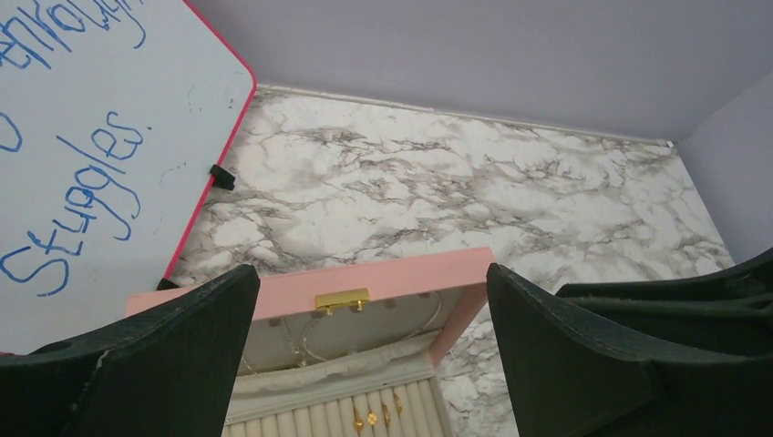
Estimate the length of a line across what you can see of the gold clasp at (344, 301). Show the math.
True size ≈ 3.3 cm
Edges: (315, 306), (369, 298)
Apparent size = √((369 - 315)² + (306 - 298)²) = 55 px
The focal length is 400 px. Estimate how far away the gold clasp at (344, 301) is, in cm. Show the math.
Distance from the camera = focal length · true size / apparent size = 400 · 3.3 / 55 = 24.0 cm
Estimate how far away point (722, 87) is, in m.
0.710
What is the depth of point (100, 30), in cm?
38.8
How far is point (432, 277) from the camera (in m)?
0.257
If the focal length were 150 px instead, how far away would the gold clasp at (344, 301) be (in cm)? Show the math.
Distance from the camera = focal length · true size / apparent size = 150 · 3.3 / 55 = 9.0 cm
